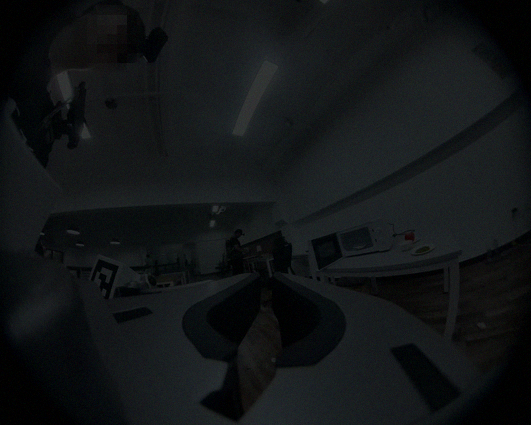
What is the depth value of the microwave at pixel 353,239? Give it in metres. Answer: 0.95
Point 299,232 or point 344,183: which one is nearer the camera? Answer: point 344,183
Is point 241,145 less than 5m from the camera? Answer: Yes.
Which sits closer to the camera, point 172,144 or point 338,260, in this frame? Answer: point 338,260
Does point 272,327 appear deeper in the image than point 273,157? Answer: No.
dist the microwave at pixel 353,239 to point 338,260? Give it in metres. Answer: 0.22
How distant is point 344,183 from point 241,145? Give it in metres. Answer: 2.22
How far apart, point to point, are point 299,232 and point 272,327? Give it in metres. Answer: 2.18
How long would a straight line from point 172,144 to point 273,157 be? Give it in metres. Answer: 2.42
